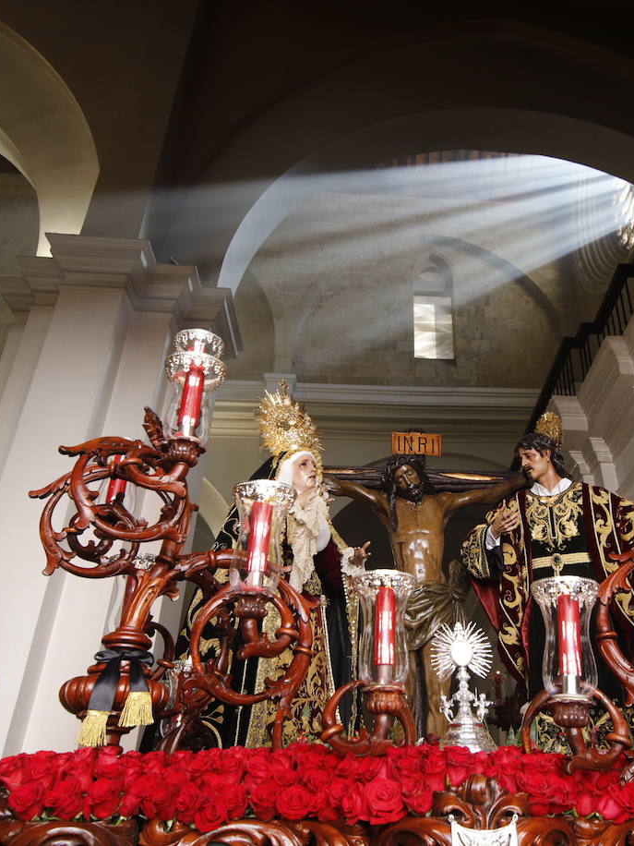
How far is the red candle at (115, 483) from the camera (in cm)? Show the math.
Edge pixels: (121, 455), (112, 502)
Actual size: about 15.5 cm
Apparent size = sqrt((121 - 112)^2 + (502 - 455)^2) = 48 px
Focal length: about 770 px
Depth = focal length * actual size / apparent size = 770 * 15.5 / 48 = 248.6 cm
